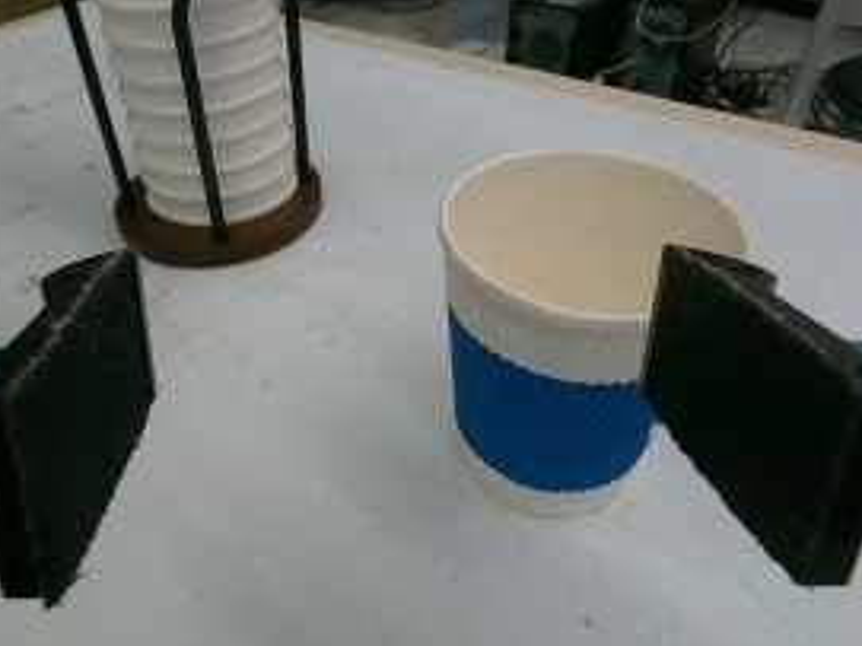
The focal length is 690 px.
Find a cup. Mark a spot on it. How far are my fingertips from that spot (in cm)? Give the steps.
Where the fingertips would meet: at (397, 367), depth ≈ 11.2 cm
Cup: at (561, 221), depth ≈ 21.5 cm
Ahead = object depth - fingertip depth = 21.5 - 11.2 = 10.3 cm
Right of the fingertips ≈ 5.9 cm
Down from the fingertips ≈ -3.9 cm
Straight-line distance = √(ahead² + right² + down²) = √(10.3² + 5.9² + (-3.9)²) = 12.5 cm
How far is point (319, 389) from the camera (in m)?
0.262
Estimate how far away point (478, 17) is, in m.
2.523
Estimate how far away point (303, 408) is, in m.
0.256
